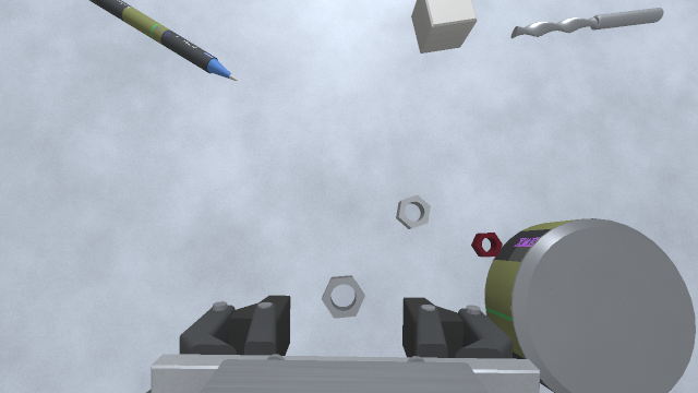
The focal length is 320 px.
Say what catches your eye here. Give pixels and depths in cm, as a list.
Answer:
- pen (165,36): 17.8 cm
- block (442,23): 16.9 cm
- can (592,307): 14.0 cm
- nut (347,309): 16.1 cm

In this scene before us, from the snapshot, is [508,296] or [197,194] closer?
[508,296]

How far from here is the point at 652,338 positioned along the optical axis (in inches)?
5.47

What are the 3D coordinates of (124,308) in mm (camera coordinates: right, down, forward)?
(-116, 58, 164)

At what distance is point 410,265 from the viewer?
174 mm

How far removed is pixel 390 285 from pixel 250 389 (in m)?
0.118

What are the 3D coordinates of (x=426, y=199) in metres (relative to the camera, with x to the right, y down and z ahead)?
(0.044, 0.002, 0.180)

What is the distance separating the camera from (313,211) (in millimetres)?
176

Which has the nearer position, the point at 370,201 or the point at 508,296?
the point at 508,296

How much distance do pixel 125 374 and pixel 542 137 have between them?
262 mm

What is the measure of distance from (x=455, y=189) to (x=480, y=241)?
0.105 ft

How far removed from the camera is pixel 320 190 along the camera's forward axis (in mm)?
178

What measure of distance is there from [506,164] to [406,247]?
7.7 centimetres

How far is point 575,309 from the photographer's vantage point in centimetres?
13.9

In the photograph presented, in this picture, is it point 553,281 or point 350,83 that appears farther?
point 350,83

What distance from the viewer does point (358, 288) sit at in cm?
16.1

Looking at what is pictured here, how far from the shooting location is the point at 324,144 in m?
0.182

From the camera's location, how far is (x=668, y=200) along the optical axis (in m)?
0.186
